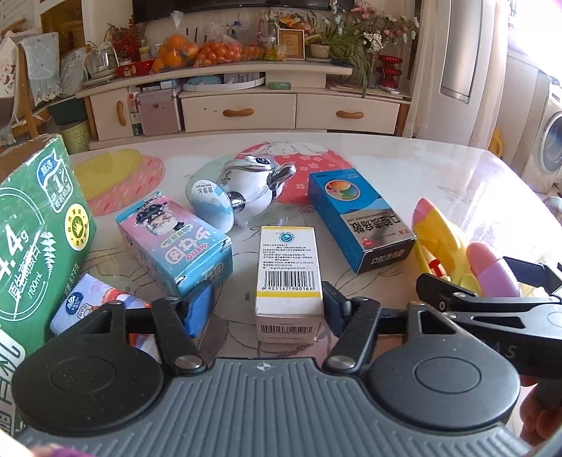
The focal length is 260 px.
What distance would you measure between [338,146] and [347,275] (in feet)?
0.70

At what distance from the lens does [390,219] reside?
7.25 inches

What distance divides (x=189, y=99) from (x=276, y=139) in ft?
2.97

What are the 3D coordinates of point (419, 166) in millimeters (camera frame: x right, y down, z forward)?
(202, -81, 297)

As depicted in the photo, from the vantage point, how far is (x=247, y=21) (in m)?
1.01

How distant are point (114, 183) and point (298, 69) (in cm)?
100.9

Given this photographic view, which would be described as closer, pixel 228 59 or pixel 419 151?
pixel 419 151

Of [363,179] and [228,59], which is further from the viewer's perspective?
[228,59]

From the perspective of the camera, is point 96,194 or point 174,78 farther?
point 174,78

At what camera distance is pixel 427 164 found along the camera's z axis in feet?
0.99

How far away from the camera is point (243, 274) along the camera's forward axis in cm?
18.4

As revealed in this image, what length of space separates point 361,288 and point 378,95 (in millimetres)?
1210

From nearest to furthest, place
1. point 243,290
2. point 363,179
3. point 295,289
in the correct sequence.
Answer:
point 295,289, point 243,290, point 363,179

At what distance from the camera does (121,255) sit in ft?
0.64

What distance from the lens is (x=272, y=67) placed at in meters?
0.98

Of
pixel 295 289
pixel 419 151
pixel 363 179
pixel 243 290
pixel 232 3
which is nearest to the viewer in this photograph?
pixel 295 289

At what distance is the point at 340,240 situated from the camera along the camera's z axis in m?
0.20

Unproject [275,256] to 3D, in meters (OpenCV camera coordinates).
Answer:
(0.005, 0.015, 0.140)

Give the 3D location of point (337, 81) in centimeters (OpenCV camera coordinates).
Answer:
(34.1, -70.4, 109.1)

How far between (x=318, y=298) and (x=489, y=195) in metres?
0.31

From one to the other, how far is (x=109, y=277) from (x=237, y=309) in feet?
0.35

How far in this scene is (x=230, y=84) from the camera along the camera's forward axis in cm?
103.9

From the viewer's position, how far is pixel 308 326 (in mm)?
121
